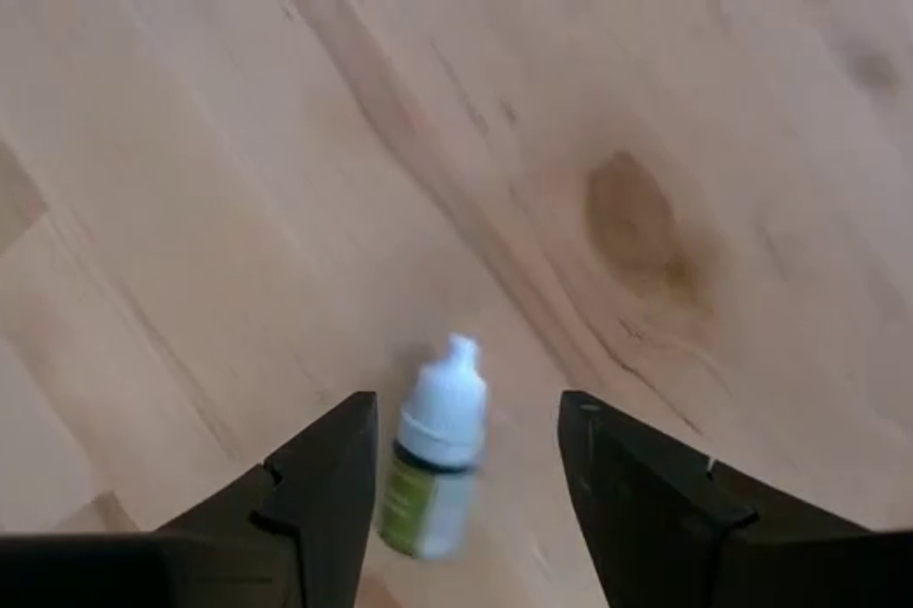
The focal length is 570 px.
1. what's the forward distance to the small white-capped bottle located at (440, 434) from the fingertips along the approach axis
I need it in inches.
I'd say 0.5 inches.
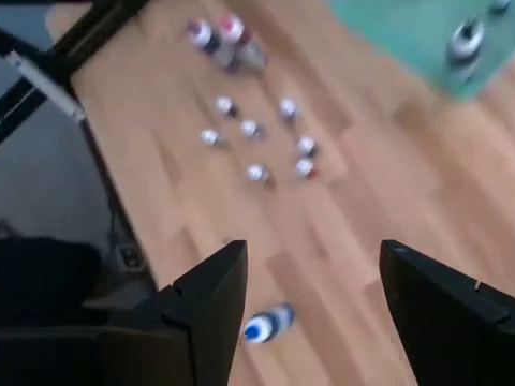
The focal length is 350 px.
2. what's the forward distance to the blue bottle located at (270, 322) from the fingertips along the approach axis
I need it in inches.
I'd say 9.0 inches.
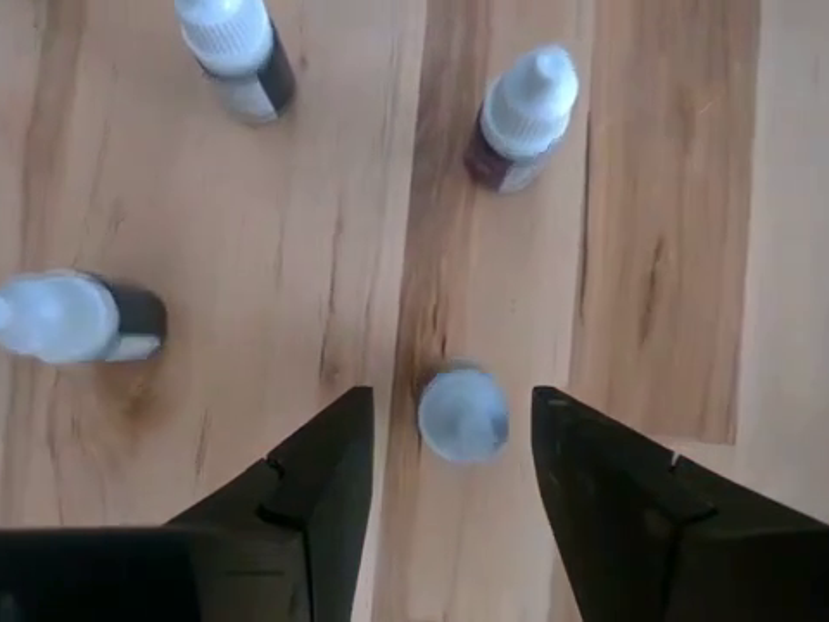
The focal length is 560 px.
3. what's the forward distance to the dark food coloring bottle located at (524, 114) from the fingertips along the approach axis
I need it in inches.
I'd say 0.6 inches.
